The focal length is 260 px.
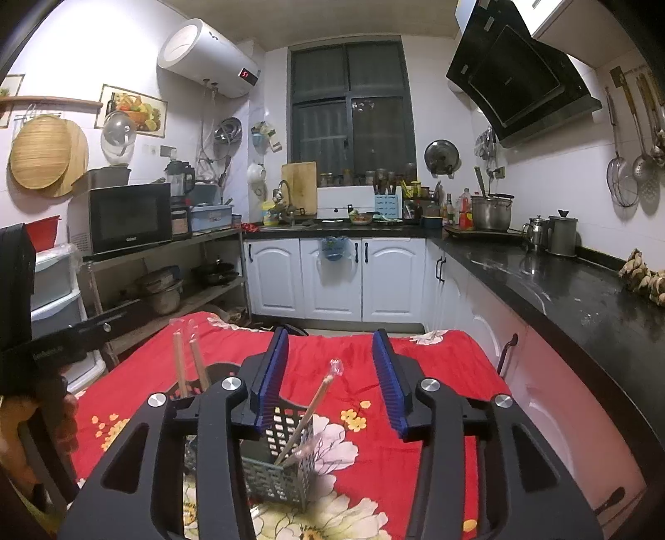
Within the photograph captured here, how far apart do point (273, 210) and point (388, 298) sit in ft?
3.977

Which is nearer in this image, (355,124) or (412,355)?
(412,355)

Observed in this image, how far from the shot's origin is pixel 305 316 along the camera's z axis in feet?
6.010

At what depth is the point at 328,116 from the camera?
6.908 ft

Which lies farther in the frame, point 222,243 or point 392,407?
point 222,243

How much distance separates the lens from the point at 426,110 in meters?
1.749

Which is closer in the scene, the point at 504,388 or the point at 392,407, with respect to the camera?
the point at 392,407

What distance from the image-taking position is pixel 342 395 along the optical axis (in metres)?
0.393

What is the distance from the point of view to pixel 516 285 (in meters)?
0.409

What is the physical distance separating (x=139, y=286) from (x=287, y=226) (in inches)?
47.53

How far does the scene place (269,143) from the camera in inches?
82.29

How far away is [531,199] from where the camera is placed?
3.300ft

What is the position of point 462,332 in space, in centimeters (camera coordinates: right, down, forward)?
(29.9, 13.6, 51.1)

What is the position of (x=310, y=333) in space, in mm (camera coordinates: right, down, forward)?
(-141, 436, 1786)

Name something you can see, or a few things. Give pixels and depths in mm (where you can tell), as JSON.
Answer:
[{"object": "leaning chopstick", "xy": [307, 415], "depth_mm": 197}, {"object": "microwave", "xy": [124, 216], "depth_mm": 756}, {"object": "basket", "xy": [282, 457]}, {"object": "black countertop", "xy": [560, 290]}]

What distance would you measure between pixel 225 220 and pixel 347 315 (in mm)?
1072

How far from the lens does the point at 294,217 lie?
211.9cm

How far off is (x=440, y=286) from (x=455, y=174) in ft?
3.981
